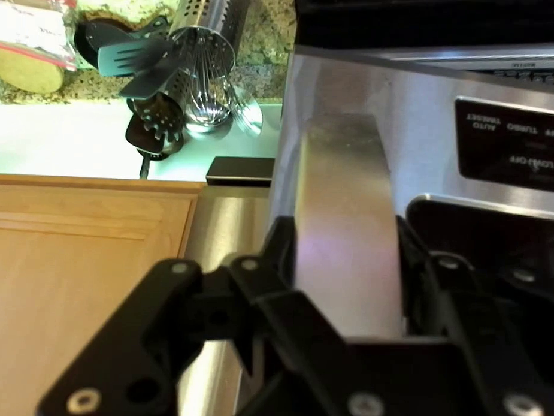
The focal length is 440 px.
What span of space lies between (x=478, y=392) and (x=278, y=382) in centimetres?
3.5

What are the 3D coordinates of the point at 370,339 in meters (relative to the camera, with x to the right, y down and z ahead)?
(0.021, 0.029, 0.099)

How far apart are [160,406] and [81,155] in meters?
0.99

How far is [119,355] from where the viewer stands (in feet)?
0.29

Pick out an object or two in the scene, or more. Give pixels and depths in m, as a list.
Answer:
- steel handle (345, 188): 0.163 m

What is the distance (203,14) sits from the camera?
2.291 feet

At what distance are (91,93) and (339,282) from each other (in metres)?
1.02

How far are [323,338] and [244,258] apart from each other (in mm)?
45

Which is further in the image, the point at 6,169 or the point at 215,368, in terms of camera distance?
the point at 6,169

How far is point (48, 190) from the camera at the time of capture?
1.679ft

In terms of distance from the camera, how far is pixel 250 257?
0.421 ft

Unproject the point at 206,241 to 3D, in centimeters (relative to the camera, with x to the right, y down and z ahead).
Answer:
(-5.8, 2.8, 35.8)

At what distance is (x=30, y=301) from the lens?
0.46 m

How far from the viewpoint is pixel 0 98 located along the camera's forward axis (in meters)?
1.06

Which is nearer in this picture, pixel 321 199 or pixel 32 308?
pixel 321 199

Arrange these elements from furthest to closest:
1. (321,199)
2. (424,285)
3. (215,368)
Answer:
(215,368) > (321,199) > (424,285)

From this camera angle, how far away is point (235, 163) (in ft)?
1.35

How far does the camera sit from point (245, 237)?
35.5 centimetres
